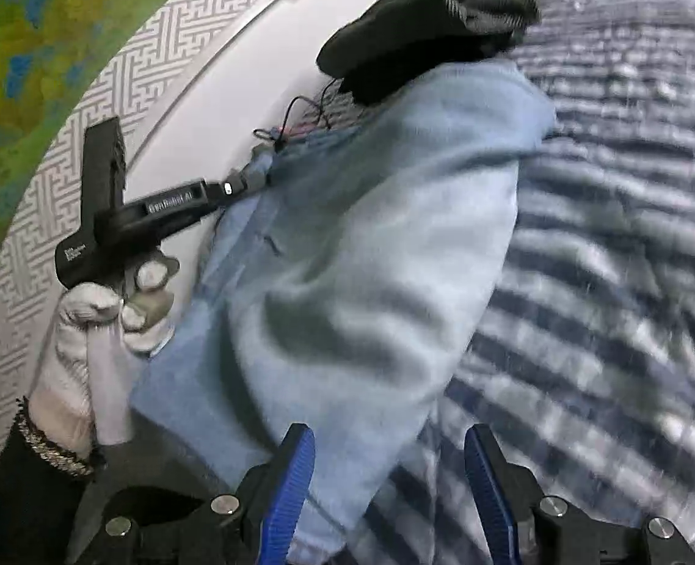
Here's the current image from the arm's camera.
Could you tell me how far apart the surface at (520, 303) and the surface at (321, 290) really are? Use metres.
0.086 metres

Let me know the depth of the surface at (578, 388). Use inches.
4.2 inches

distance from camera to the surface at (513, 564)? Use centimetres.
5.3 centimetres

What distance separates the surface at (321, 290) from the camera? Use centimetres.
16.5 centimetres

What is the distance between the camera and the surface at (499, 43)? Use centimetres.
26.2 centimetres

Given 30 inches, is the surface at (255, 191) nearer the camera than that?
yep

